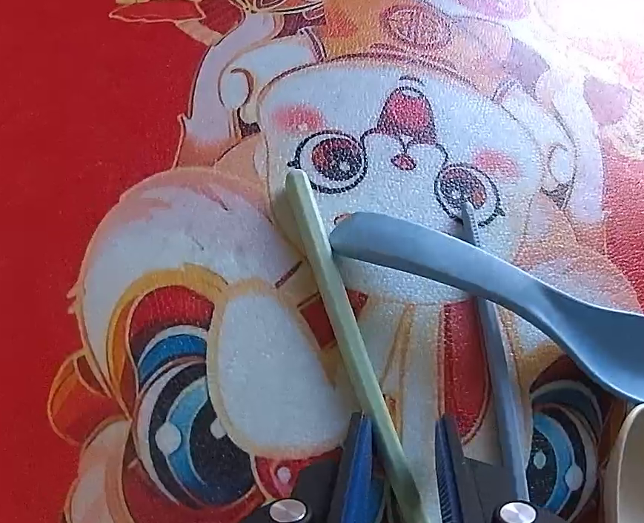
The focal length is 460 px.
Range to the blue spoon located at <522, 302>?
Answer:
approximately 134 mm
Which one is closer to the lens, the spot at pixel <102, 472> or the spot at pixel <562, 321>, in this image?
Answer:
the spot at pixel <102, 472>
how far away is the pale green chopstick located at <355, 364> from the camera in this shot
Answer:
approximately 135 mm
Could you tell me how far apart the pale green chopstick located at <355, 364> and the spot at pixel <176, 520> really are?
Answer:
approximately 72 mm
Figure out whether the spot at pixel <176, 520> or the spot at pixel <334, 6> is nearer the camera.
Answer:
the spot at pixel <176, 520>
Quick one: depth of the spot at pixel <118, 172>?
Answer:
approximately 158 mm
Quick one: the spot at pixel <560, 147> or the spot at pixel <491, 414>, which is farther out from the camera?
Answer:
the spot at pixel <560, 147>
